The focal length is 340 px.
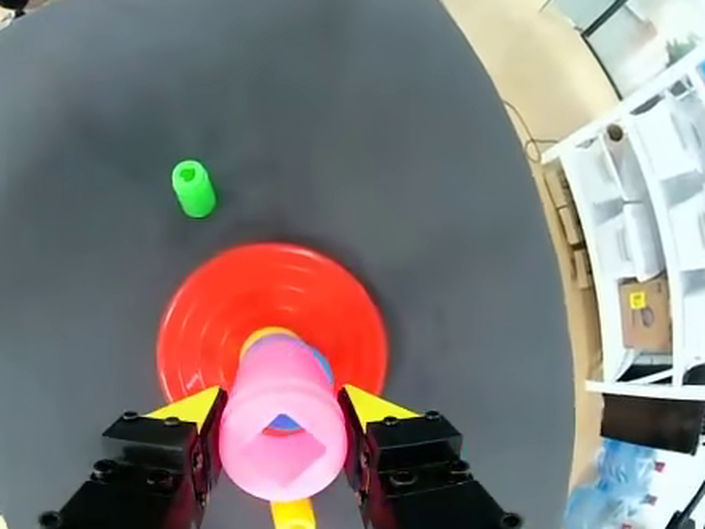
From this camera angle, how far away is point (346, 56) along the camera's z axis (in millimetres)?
314

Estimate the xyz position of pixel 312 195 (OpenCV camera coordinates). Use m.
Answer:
(-0.032, -0.057, 0.276)

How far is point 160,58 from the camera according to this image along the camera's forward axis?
258mm

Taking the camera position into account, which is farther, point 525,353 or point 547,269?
point 547,269

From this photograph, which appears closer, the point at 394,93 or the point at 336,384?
the point at 336,384

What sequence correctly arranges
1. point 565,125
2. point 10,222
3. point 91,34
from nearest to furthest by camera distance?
point 10,222
point 91,34
point 565,125

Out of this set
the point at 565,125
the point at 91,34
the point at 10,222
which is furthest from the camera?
the point at 565,125

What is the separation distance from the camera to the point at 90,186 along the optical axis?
222mm

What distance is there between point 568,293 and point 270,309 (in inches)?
56.97

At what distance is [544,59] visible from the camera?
1.61m

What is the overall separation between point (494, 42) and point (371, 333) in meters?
1.98

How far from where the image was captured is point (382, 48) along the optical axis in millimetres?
331

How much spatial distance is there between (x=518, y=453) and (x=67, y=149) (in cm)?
55.3

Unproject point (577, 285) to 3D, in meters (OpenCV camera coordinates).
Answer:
(1.035, 0.086, 1.286)

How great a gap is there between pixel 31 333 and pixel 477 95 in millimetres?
531

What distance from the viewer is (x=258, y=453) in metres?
0.07

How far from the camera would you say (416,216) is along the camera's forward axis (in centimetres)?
30.0

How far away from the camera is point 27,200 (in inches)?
7.86

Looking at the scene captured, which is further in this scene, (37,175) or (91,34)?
(91,34)

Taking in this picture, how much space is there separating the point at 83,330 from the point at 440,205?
0.33m

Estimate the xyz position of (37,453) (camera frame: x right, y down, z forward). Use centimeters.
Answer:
(-27.2, 17.5, 16.5)

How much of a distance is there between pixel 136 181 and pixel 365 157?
0.20 metres

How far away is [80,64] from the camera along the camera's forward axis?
0.23 m
